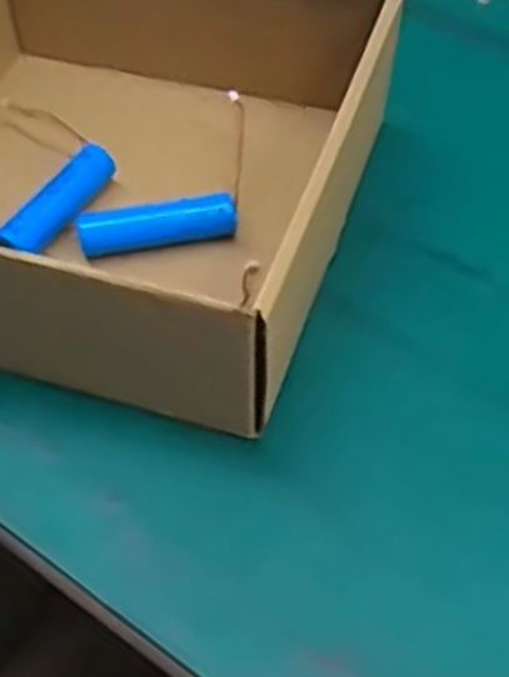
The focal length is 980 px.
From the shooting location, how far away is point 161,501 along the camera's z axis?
0.344m

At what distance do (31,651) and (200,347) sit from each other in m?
0.637

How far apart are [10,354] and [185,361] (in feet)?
0.275

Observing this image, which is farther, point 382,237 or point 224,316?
point 382,237

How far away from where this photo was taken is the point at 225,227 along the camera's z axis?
0.416 meters

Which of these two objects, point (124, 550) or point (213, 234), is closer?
point (124, 550)

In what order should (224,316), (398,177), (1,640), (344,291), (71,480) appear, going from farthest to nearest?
(1,640), (398,177), (344,291), (71,480), (224,316)

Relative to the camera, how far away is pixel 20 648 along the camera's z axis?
0.871 meters

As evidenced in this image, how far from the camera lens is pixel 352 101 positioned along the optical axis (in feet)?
1.203

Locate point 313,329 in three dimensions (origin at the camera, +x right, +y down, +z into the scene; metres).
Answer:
(0.023, -0.004, 0.391)

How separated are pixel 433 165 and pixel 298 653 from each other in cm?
23.2

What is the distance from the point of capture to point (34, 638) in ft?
2.862

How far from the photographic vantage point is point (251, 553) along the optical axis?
0.335 metres

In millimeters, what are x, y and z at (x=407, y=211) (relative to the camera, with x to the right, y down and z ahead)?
(66, -55, 429)

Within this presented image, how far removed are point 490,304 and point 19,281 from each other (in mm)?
189

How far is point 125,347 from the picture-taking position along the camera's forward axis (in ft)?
1.133

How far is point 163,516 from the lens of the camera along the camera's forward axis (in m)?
0.341

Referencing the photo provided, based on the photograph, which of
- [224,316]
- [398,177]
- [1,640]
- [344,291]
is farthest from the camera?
[1,640]

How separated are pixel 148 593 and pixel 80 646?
57.6 centimetres

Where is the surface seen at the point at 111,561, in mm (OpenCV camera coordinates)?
(-49, 76, 331)

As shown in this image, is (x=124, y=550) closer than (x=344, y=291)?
Yes

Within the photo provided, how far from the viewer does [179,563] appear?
330 millimetres

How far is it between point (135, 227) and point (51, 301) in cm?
7.1
